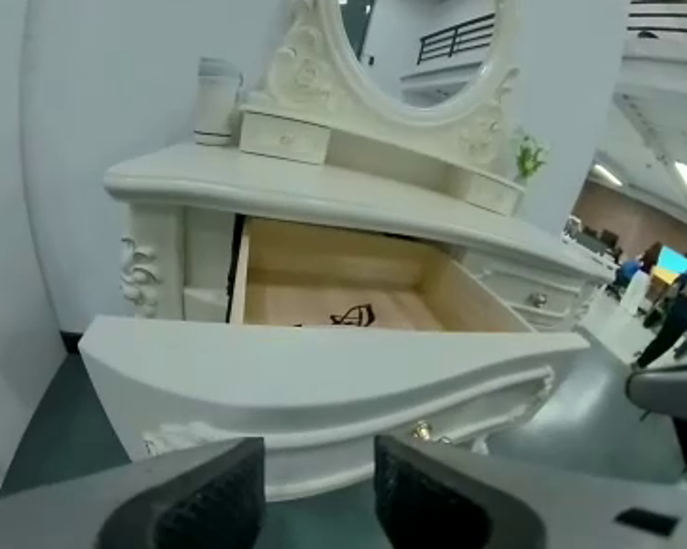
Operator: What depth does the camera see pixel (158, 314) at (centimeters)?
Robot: approx. 33.2 cm
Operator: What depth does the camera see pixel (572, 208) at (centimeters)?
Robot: approx. 102.1 cm
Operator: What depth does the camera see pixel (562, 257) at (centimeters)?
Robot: approx. 47.1 cm
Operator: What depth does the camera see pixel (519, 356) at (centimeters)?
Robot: approx. 16.1 cm
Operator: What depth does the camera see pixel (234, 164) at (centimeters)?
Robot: approx. 39.1 cm
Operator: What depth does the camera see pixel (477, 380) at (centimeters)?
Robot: approx. 15.0 cm
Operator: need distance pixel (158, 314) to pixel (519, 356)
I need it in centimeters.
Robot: approx. 39.6 cm
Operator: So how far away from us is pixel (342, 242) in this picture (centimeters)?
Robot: approx. 42.6 cm
